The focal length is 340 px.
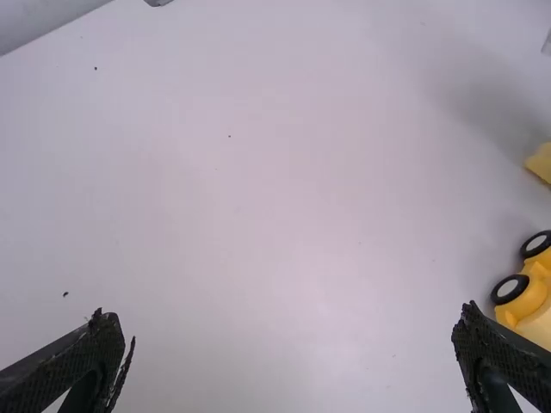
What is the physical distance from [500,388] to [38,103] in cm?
31.0

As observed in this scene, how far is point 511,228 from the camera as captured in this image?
26.9 cm

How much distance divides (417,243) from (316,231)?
78 millimetres

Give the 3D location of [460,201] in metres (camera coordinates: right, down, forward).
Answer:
(0.143, -0.007, 0.271)

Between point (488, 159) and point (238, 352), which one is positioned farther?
point (488, 159)

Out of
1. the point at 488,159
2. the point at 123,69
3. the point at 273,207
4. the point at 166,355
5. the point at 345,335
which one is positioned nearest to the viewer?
the point at 166,355

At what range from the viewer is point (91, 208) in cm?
22.3

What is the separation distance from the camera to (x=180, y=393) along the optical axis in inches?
7.55

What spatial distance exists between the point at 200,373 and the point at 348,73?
10.52 inches

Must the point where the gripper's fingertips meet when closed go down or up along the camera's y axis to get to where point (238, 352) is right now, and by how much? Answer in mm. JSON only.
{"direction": "down", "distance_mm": 53}

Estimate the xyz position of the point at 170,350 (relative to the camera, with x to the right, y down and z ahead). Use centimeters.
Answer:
(-6.7, 8.4, 19.9)

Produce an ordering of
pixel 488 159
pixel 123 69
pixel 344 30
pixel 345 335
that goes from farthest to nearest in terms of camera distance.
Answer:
pixel 344 30, pixel 488 159, pixel 123 69, pixel 345 335

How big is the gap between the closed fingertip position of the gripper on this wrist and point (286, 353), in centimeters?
12.7

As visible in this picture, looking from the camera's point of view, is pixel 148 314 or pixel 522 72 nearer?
pixel 148 314

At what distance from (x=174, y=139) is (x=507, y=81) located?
32.5cm

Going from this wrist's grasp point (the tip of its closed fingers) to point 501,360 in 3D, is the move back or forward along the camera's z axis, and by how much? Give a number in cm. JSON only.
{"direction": "back", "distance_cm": 2.1}

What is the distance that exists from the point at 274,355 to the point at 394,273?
0.333ft

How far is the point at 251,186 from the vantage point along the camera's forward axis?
0.247m

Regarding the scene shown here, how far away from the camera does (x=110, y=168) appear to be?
9.26 inches

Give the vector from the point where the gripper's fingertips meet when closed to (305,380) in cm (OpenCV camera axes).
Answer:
(1.3, 7.0, 11.0)

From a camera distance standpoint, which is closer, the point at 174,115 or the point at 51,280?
the point at 51,280

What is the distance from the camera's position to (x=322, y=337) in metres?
0.216

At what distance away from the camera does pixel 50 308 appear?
0.197 m

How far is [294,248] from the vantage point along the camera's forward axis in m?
0.235

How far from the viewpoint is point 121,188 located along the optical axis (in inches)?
9.09

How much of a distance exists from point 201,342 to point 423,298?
0.153m

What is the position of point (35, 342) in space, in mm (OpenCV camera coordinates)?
(-141, 76, 190)
